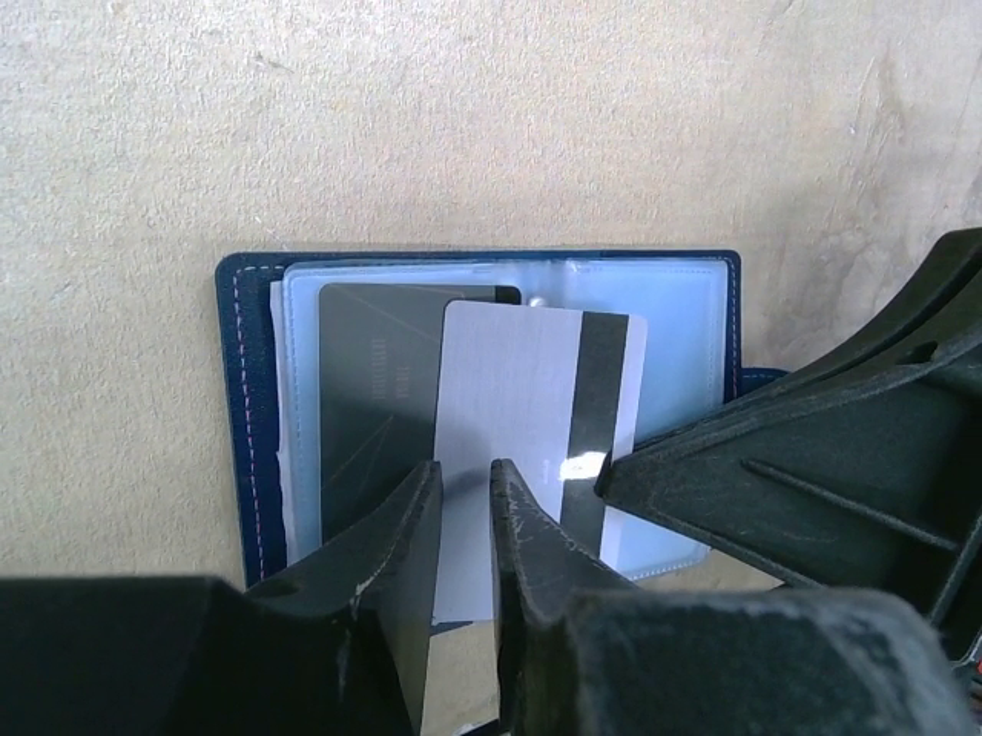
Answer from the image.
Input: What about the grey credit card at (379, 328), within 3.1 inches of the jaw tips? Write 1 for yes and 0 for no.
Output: 1
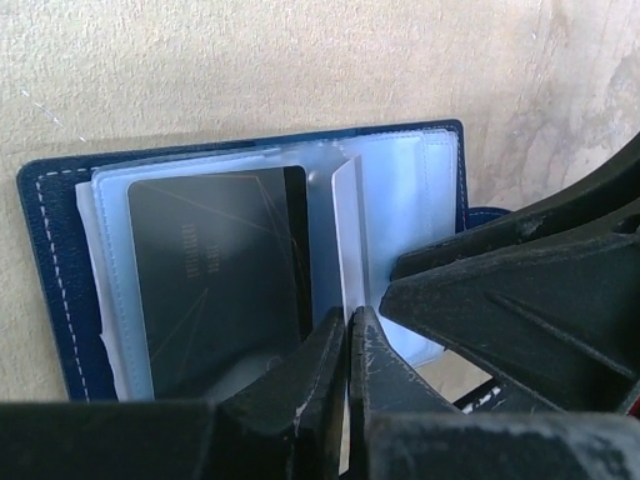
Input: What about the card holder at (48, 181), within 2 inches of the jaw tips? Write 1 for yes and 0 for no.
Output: 0
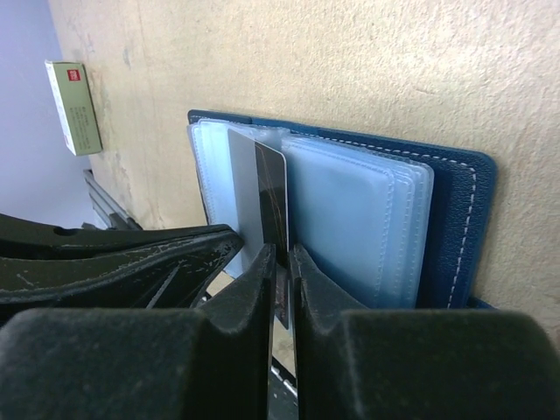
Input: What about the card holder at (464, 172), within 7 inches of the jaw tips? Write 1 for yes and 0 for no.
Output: 1
